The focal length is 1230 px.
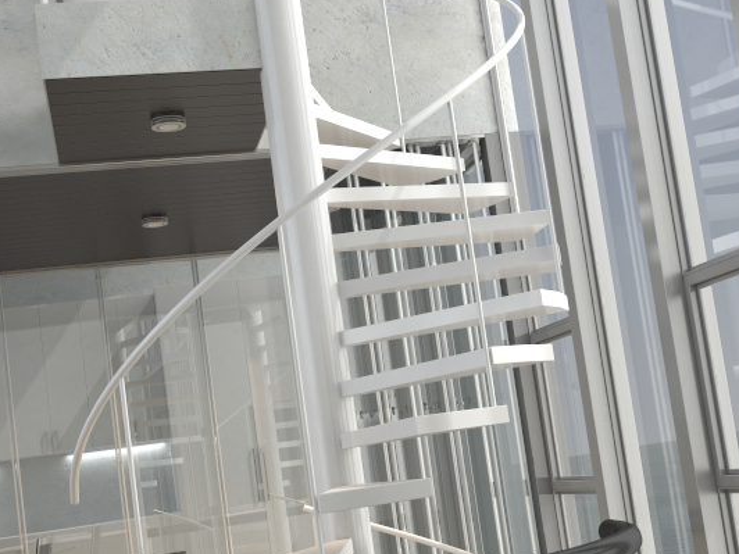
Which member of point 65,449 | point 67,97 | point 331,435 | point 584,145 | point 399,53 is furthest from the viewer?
point 65,449

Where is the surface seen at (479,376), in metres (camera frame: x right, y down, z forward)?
(0.57, 0.52, 6.37)

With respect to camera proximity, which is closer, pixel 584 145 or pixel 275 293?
pixel 584 145

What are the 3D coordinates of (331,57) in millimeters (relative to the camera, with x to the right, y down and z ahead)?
(-192, -1130, 6426)

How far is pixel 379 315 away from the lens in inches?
261

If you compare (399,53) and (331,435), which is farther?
(399,53)

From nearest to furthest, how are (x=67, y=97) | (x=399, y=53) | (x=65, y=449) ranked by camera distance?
(x=67, y=97)
(x=399, y=53)
(x=65, y=449)

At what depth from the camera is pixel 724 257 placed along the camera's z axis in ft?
14.3

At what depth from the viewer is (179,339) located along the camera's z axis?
8.79 meters

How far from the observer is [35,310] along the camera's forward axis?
8.63m

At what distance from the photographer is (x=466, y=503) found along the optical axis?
20.4 ft

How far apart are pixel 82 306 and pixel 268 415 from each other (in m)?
1.49

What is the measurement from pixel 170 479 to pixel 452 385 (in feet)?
9.95

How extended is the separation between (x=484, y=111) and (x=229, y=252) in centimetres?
296

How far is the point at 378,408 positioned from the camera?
6206mm

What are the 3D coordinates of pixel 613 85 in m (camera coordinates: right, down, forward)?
(1.03, -0.81, 5.15)

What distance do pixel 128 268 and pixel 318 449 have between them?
14.2 ft

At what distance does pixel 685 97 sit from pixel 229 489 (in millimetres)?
5151

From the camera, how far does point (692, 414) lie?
14.9 feet

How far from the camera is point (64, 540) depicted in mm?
8403

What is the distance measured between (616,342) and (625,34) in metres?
1.39

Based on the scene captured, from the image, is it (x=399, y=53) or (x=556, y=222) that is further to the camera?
(x=399, y=53)

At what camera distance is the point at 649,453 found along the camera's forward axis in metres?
5.14
